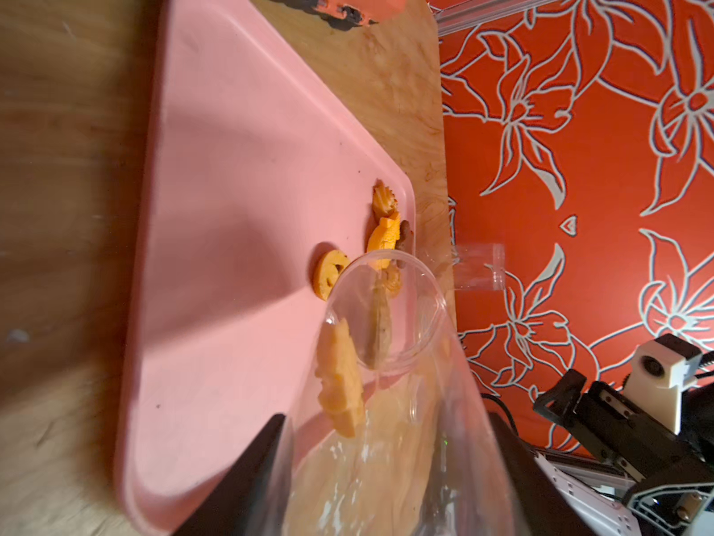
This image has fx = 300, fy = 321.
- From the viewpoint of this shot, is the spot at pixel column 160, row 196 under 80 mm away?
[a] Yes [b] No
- [b]
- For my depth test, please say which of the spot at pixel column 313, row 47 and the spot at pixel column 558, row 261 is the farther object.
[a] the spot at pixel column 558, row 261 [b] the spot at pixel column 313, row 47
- [a]
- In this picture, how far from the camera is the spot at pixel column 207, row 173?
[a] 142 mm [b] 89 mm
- [a]
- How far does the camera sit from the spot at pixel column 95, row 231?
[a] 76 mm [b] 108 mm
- [b]
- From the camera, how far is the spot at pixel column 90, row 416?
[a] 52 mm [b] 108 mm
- [b]
